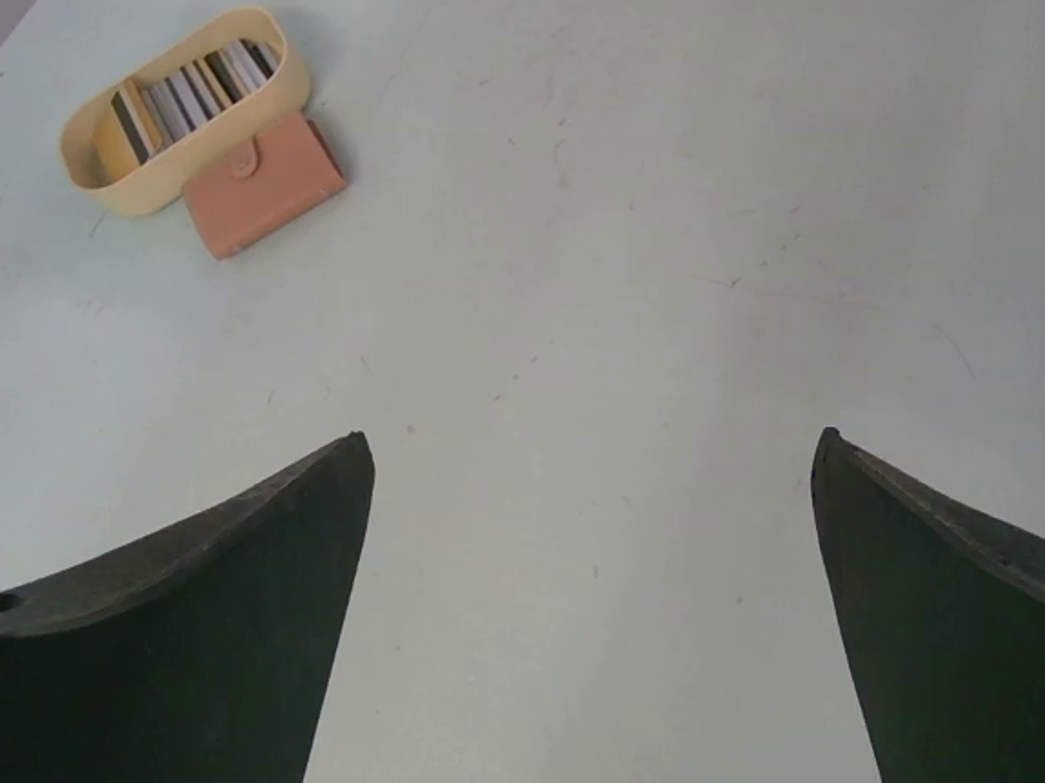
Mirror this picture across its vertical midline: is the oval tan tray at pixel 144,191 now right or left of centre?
Right
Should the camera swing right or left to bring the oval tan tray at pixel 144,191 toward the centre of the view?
Left
